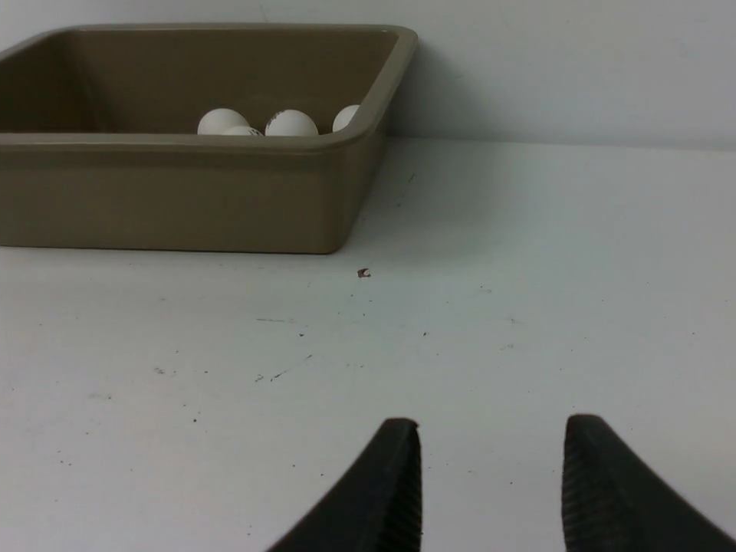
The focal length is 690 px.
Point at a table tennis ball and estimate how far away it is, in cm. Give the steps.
Position in the image: (289, 123)
Edges: (267, 123), (313, 123)
Span in the image = 313 - 267 = 46 px
Actual span ≈ 3.4 cm
Depth = focal length × actual span / span in the image = 690 × 3.4 / 46 = 51.0 cm
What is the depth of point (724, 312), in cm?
38.4
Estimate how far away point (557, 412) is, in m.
0.327
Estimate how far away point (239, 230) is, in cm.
43.1
